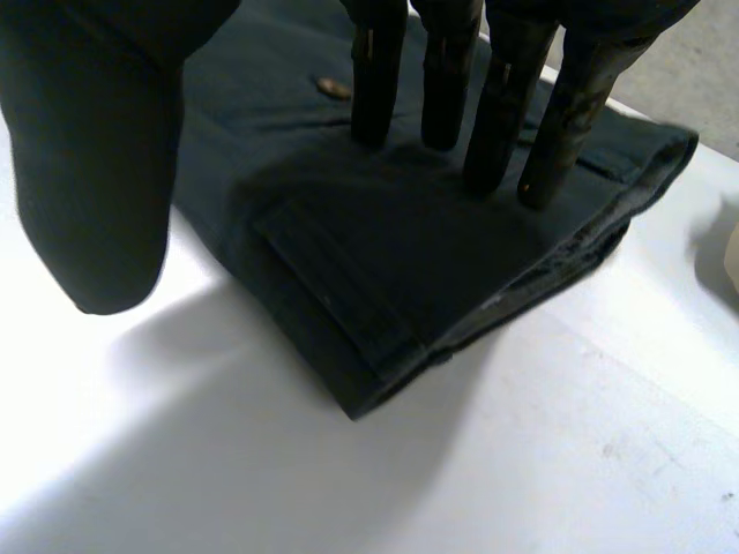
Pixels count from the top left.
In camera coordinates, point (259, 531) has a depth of four inches.
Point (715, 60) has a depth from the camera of twenty-one inches.
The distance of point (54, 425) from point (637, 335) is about nine inches.
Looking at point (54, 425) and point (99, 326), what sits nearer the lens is point (54, 425).
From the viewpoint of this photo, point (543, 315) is eight inches away.
